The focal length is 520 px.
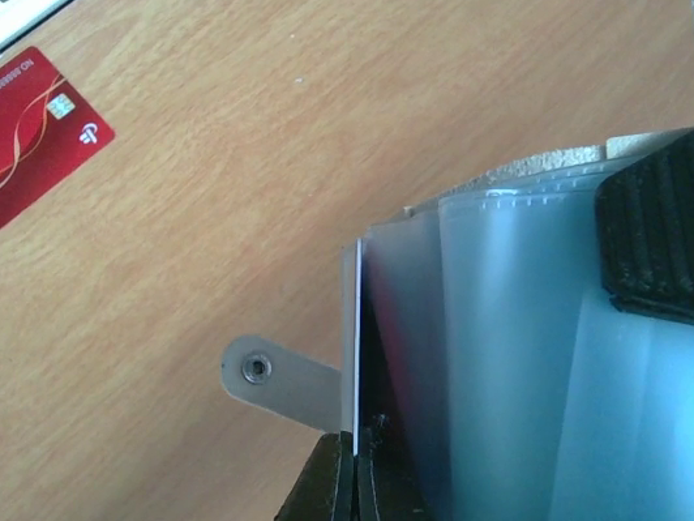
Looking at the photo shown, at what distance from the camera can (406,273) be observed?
0.099 meters

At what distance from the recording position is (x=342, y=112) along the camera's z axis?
335mm

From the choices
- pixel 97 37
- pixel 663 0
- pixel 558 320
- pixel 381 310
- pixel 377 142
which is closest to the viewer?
pixel 558 320

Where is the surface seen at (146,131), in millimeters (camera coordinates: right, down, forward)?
(-109, -70, 281)

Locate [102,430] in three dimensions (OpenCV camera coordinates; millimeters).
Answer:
(-157, 109, 325)

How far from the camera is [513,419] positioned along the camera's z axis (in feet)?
0.239

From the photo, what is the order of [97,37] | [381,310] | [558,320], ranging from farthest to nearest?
[97,37], [381,310], [558,320]

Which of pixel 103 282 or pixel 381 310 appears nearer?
pixel 381 310

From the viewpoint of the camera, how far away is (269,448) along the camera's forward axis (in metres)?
0.400

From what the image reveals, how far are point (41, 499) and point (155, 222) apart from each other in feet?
0.636

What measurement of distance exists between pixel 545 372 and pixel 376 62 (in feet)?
0.988

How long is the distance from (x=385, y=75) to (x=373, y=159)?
56 millimetres

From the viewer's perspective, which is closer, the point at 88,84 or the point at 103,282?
the point at 88,84

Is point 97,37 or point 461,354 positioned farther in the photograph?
point 97,37

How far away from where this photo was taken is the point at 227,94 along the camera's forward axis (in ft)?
0.970

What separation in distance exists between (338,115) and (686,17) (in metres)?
0.373

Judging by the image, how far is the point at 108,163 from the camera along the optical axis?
0.909 feet

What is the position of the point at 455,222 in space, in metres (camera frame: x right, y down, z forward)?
(0.017, -0.006, 0.078)

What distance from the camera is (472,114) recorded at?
0.388m

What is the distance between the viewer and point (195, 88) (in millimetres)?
286

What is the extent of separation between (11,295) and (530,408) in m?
0.290

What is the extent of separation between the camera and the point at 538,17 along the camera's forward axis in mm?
388
